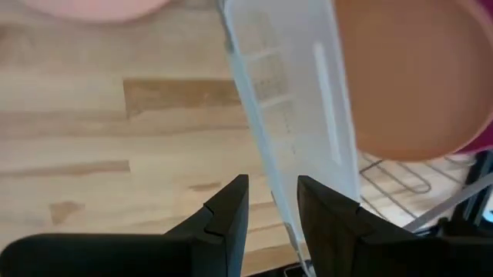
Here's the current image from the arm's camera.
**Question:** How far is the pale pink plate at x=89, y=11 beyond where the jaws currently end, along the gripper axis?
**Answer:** 154 millimetres from the fingertips.

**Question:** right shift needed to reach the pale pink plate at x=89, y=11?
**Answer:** no

